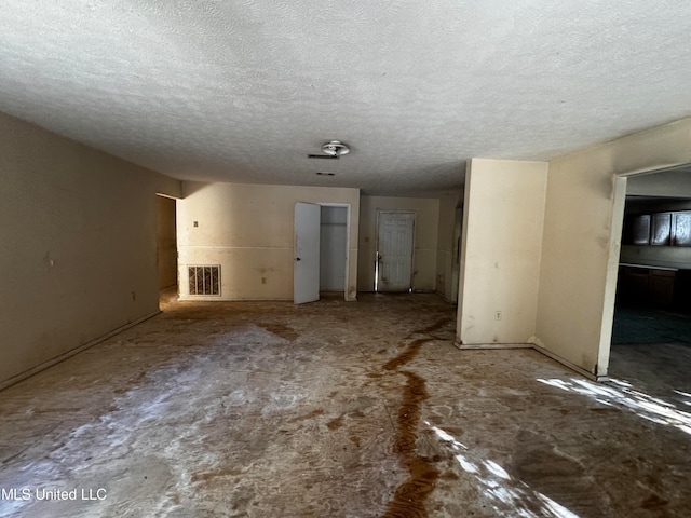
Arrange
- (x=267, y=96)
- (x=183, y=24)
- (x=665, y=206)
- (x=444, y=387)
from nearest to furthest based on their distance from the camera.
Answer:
1. (x=183, y=24)
2. (x=267, y=96)
3. (x=444, y=387)
4. (x=665, y=206)

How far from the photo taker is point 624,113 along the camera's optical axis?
2.16 meters

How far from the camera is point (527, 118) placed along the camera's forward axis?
2277 millimetres

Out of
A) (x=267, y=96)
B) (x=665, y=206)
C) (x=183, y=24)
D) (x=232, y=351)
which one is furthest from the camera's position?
(x=665, y=206)

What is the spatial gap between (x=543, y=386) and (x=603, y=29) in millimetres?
2835

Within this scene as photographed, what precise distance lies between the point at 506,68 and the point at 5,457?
3.73 metres

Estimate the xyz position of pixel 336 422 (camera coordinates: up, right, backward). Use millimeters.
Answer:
(-1239, -69, -2199)

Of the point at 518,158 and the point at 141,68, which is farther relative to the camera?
the point at 518,158

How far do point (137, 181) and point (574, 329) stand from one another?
6.05 metres

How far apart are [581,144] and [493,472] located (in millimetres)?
3083

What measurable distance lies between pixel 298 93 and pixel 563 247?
337 cm

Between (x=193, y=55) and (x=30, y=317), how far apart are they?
9.53 ft

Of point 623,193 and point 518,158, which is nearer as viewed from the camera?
point 623,193

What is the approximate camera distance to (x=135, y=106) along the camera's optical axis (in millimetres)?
2205

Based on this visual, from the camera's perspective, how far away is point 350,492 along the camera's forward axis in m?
1.59

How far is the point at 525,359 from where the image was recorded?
345cm

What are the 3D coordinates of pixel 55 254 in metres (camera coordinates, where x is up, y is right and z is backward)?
(0.05, -2.95, -2.95)

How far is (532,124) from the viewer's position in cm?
241

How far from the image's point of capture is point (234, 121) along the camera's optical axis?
2.50 meters

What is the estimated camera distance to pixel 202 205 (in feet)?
18.9

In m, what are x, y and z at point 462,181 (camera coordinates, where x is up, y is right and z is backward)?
(1.36, 2.06, -5.10)

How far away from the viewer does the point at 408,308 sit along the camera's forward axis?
5.73 metres
